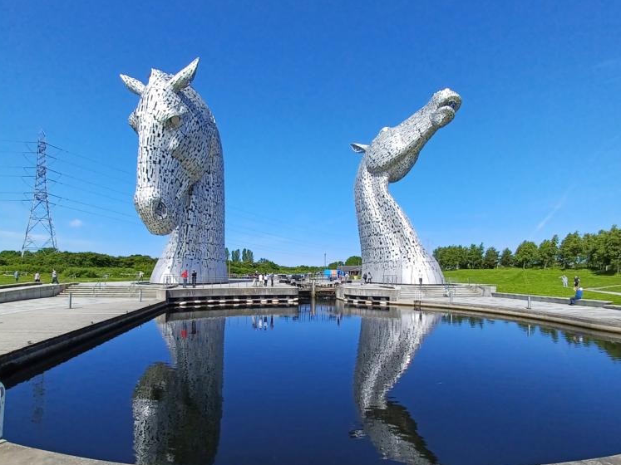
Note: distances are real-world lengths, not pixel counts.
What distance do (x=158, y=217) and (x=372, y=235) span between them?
52.1 feet

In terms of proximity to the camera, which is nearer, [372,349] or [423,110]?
[372,349]

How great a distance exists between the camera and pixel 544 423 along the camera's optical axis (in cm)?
645

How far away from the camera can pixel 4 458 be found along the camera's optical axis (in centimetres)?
375

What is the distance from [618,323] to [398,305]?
1201cm

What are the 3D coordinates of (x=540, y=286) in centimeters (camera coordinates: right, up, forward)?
(1792, -434, 3282)

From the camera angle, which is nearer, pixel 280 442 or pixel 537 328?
pixel 280 442

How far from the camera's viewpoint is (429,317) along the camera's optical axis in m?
19.9

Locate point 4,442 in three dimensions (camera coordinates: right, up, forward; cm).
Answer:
(-326, -223, 413)

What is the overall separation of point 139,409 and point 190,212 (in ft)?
61.3

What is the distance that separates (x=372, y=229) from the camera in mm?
30739

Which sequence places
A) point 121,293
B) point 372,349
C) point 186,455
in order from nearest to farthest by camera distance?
1. point 186,455
2. point 372,349
3. point 121,293

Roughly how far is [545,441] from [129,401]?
22.4 ft

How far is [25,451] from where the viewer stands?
3.93 m

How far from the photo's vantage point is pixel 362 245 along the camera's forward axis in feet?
107

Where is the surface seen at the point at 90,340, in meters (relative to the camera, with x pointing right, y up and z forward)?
(-6.93, -3.42, 12.55)

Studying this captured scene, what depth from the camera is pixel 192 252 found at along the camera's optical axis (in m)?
25.1

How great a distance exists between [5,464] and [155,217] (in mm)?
18232

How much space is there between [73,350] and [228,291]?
14.0 meters

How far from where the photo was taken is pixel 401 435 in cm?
590

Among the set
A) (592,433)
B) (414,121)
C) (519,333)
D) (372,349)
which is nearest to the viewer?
(592,433)

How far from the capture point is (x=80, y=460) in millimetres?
3717
